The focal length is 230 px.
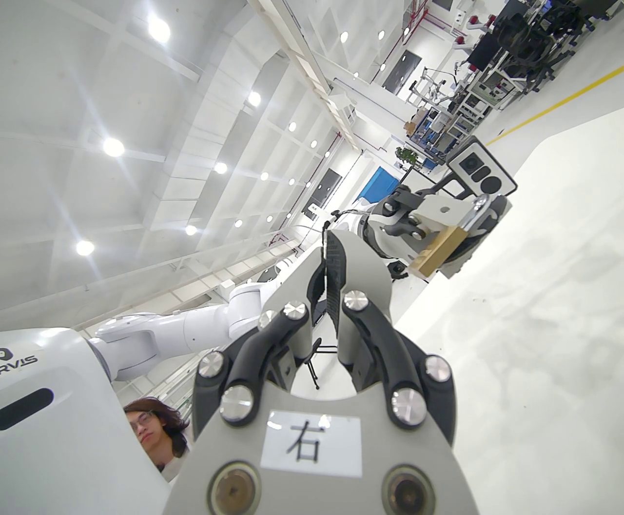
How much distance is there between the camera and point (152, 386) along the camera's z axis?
429.5 centimetres

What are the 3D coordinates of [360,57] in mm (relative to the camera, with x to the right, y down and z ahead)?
(933, -4158, 4903)

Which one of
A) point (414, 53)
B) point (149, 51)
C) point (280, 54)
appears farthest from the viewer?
point (414, 53)

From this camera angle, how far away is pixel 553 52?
9.656ft

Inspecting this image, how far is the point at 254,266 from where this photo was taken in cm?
626.8

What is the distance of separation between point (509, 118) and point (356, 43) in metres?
3.22

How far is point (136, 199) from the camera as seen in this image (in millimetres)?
2984

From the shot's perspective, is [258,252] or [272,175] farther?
[258,252]

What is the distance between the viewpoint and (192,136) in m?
3.00

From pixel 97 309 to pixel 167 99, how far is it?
3292mm

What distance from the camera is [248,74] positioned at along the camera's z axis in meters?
3.07

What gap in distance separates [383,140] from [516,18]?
331.1 cm

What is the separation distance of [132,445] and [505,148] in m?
4.24

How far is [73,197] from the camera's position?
7.601ft

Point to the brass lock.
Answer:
[438, 249]

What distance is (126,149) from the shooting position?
248.9 cm

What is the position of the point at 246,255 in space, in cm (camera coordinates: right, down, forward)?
(-192.2, 22.1, 630.0)

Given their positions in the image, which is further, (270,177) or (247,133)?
(270,177)
